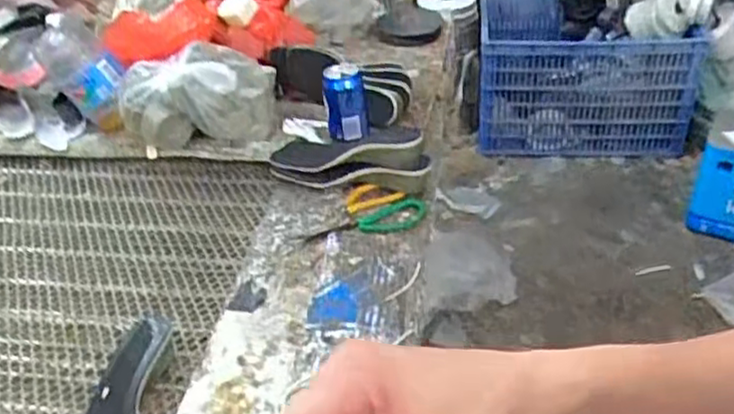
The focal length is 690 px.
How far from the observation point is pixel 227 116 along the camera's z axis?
1.077 meters

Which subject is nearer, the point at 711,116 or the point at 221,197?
the point at 221,197

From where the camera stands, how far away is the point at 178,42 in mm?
1134

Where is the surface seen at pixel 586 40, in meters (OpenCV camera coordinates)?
(0.662, -0.503, 2.086)

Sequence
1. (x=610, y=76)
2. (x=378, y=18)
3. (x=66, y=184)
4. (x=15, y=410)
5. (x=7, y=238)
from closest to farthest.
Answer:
1. (x=15, y=410)
2. (x=7, y=238)
3. (x=66, y=184)
4. (x=378, y=18)
5. (x=610, y=76)

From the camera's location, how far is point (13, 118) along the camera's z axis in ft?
3.967

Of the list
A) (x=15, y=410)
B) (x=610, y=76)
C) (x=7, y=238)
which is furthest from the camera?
(x=610, y=76)

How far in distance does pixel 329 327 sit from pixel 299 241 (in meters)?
0.171

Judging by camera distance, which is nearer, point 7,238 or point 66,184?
point 7,238

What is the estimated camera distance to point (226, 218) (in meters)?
1.023

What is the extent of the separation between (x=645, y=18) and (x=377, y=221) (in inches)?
62.49

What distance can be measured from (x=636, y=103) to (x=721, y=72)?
9.82 inches

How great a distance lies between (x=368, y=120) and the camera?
1.098 m

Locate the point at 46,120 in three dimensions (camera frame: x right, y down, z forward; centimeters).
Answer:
(-54.5, -14.7, 117.6)

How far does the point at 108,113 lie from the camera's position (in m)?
1.118

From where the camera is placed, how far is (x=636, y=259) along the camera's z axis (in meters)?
1.955

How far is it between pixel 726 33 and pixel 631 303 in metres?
0.809

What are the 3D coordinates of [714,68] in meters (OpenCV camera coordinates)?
(1.005, -0.399, 2.002)

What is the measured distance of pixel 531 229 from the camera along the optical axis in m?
2.012

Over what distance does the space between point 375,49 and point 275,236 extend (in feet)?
1.955

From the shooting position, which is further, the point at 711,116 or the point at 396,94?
the point at 711,116

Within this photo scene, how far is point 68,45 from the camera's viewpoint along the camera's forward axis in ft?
3.665

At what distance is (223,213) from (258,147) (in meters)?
0.139
